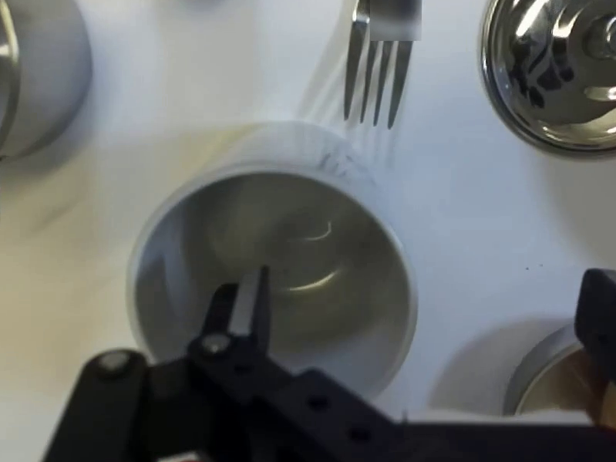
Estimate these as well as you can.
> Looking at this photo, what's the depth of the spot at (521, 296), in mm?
258 mm
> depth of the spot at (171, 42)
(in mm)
237 mm
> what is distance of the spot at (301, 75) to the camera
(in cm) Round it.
24 cm
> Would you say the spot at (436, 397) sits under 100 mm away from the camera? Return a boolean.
false
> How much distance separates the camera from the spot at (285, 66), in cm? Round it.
24 cm
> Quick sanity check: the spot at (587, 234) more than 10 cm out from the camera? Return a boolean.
true
